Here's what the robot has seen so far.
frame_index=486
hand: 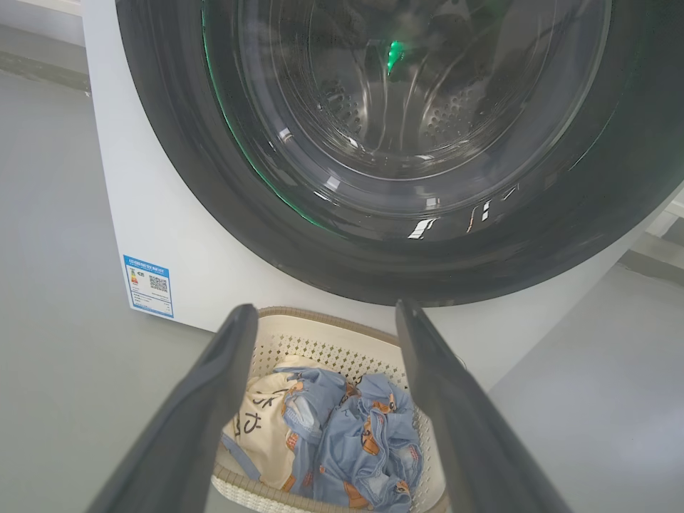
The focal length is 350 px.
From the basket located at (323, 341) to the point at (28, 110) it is 117.8 centimetres.
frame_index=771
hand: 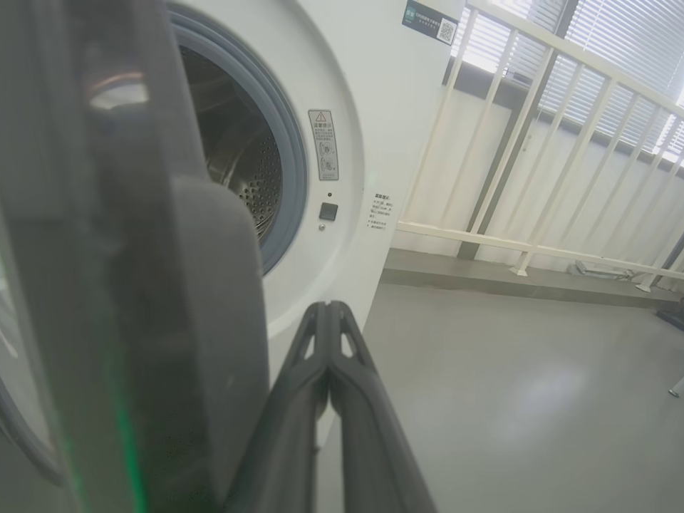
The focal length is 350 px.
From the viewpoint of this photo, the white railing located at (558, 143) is 153.9 centimetres away.
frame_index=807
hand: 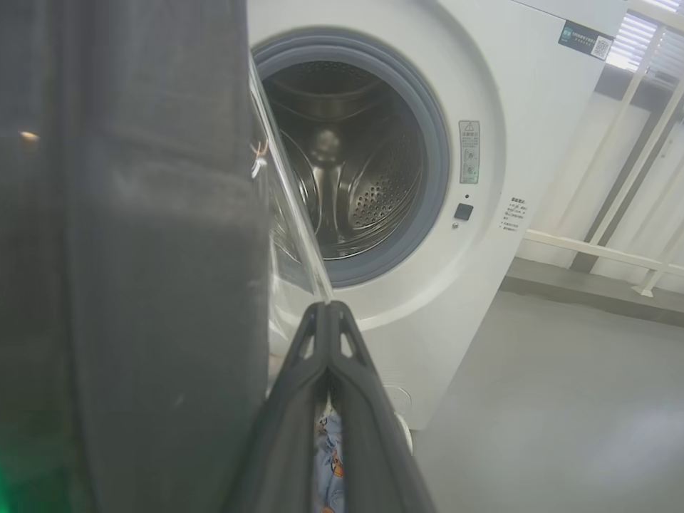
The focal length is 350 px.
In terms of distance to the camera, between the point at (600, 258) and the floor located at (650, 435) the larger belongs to the point at (600, 258).
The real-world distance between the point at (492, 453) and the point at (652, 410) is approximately 60.3 centimetres.
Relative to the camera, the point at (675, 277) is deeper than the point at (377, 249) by 97.5 centimetres.
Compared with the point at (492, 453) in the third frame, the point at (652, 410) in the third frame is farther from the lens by 23.2 centimetres.
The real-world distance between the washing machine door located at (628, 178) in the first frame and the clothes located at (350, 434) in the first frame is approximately 38.8 centimetres.
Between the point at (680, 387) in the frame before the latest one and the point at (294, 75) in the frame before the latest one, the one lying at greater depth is the point at (680, 387) in the frame before the latest one.
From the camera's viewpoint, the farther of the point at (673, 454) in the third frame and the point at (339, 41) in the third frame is the point at (673, 454) in the third frame.
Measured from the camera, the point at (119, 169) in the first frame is 40.5 centimetres away.
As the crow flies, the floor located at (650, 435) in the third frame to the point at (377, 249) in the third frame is 91.3 centimetres.
